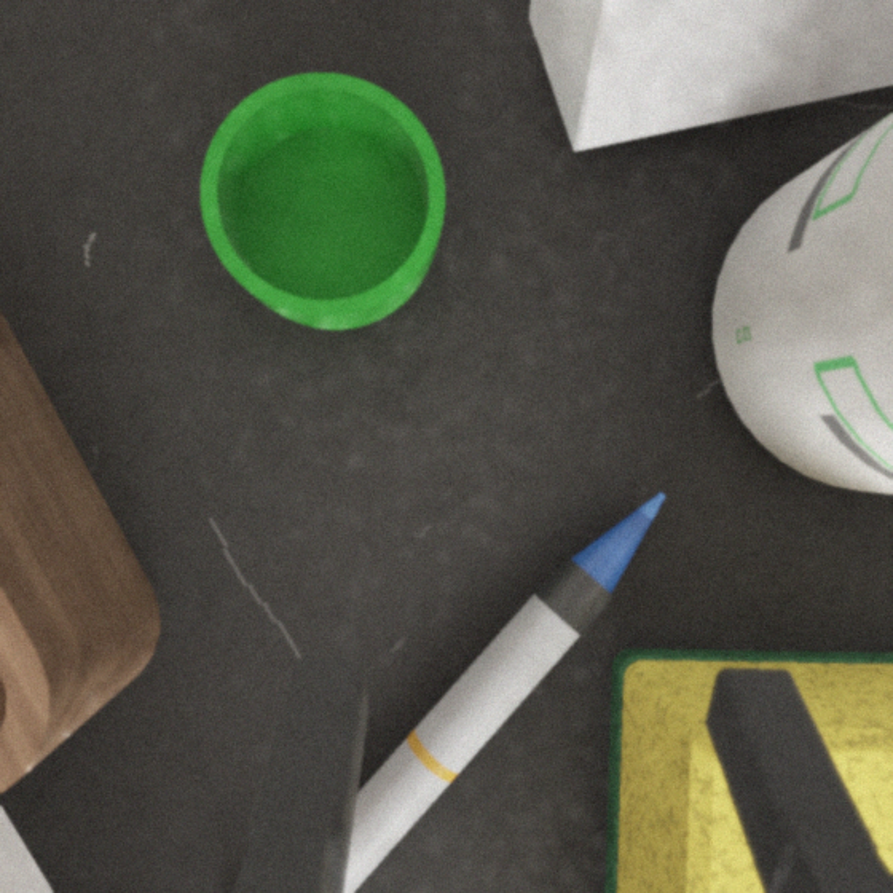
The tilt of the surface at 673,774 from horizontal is 90°.
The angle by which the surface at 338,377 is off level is 0°.
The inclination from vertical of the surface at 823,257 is 0°.
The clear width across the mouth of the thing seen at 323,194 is 2.9 centimetres.
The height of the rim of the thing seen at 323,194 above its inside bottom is 1.3 centimetres.
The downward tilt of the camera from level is 87°.
